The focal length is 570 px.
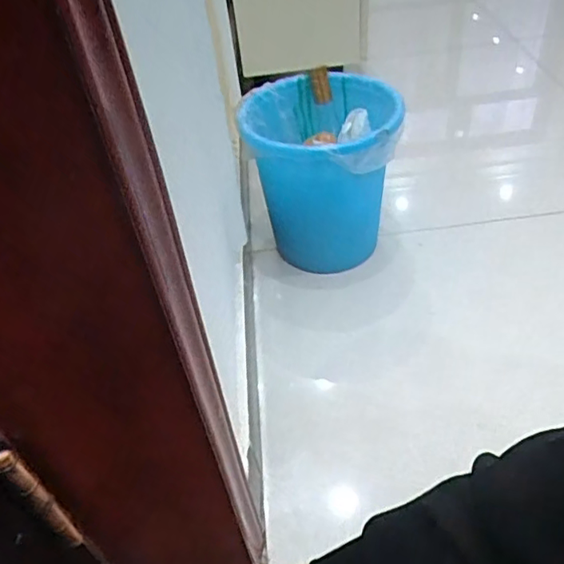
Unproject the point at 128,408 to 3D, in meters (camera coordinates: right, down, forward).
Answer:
(-0.110, 0.091, 0.410)

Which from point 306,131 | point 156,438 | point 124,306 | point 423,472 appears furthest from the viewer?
point 306,131

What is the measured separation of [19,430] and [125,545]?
20.8cm

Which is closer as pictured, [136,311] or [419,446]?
[136,311]

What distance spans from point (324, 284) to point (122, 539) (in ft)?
1.750

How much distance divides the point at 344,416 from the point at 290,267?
0.304 m

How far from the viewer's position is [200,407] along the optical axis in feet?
1.380

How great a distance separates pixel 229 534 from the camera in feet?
1.815

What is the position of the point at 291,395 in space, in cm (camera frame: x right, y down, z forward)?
(1.3, 16.2, 81.5)

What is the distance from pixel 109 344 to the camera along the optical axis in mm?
371

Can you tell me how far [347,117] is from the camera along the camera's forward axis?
0.977 metres

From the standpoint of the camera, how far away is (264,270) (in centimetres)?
101.2

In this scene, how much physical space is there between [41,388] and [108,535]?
9.10 inches

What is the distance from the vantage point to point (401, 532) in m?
0.298

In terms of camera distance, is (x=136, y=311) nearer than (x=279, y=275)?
Yes

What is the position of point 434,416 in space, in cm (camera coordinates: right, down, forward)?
(21.2, 18.7, 79.3)

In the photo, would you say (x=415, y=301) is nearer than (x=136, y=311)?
No

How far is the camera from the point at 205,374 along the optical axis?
1.443 ft

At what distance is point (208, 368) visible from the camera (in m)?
0.449

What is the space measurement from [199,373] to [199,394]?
16mm

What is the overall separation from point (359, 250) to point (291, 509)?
1.427 feet

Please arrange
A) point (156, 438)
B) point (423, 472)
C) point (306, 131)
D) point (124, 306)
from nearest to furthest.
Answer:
1. point (124, 306)
2. point (156, 438)
3. point (423, 472)
4. point (306, 131)

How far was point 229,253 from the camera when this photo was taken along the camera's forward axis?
88.6cm
